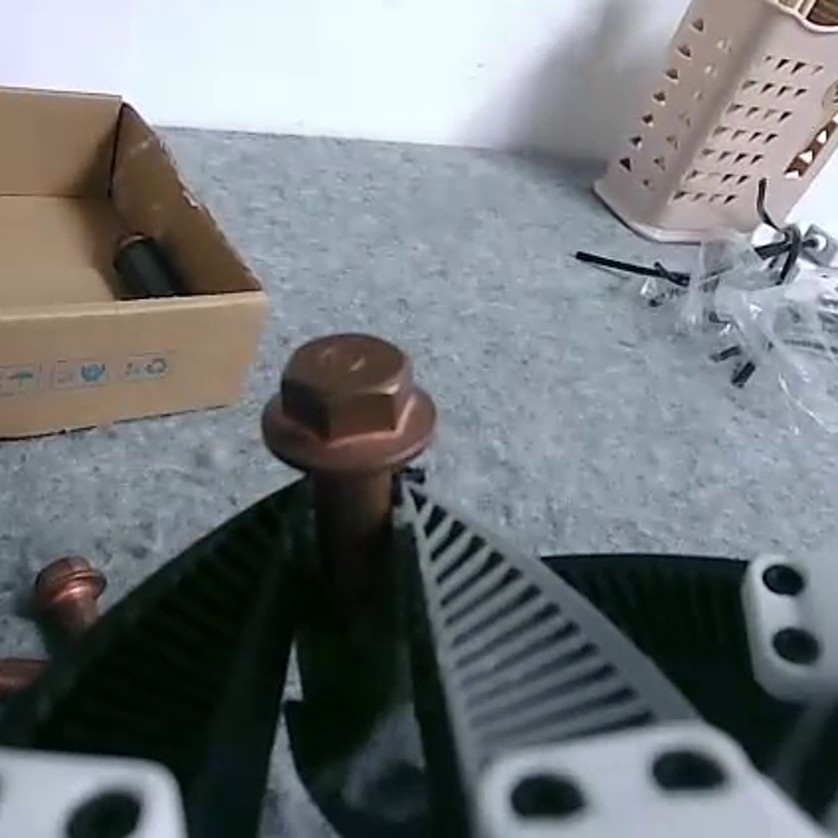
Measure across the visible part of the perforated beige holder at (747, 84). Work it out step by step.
Real size ≈ 12.9 cm
Edge pixels: (657, 75), (824, 161)
Apparent size = sqrt((824 - 657)^2 + (161 - 75)^2) = 188 px
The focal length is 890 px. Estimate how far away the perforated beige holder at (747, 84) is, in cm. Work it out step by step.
Distance from the camera = focal length * real size / apparent size = 890 * 12.9 / 188 = 61.1 cm
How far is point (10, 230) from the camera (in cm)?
37.4
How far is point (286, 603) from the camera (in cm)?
11.2
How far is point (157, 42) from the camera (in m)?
0.466
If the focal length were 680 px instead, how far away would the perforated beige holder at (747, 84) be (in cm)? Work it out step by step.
Distance from the camera = focal length * real size / apparent size = 680 * 12.9 / 188 = 46.7 cm
